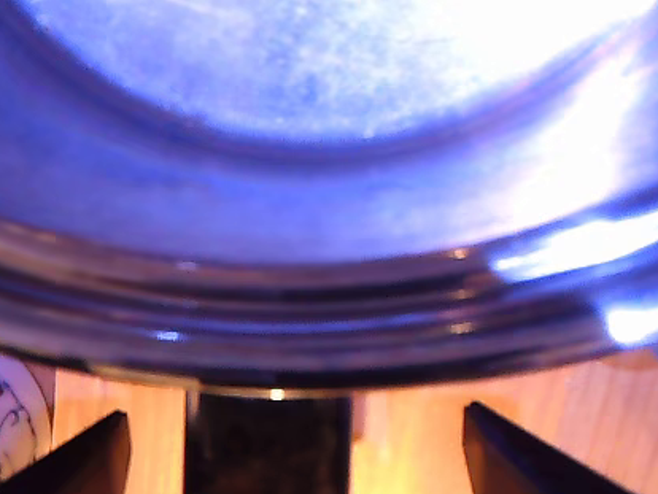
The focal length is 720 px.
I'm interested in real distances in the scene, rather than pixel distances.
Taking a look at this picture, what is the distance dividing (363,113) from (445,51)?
1.03 inches

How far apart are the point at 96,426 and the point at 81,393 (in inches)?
4.29

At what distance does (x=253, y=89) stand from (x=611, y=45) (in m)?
0.09

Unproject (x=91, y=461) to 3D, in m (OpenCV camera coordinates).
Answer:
(-0.036, 0.033, 0.107)

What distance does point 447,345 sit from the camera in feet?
0.29

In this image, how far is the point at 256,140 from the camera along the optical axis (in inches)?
7.73

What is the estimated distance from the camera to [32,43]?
0.619ft

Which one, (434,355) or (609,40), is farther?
(609,40)

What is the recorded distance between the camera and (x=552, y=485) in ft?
0.33

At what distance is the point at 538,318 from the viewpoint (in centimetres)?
8.6

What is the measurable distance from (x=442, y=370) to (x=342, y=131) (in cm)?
11.9

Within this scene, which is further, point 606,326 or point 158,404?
point 158,404

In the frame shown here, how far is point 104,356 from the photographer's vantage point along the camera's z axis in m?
0.09

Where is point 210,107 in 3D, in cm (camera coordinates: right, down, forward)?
(-3.2, -3.8, 19.7)

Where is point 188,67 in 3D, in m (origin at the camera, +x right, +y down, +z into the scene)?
(-0.038, -0.049, 0.195)

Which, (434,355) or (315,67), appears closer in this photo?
(434,355)

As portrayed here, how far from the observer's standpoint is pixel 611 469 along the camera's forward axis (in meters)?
0.22

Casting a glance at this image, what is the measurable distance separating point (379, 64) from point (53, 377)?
0.447ft

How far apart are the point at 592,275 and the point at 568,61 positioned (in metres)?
0.12

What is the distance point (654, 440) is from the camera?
0.22m

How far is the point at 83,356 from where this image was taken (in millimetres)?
88
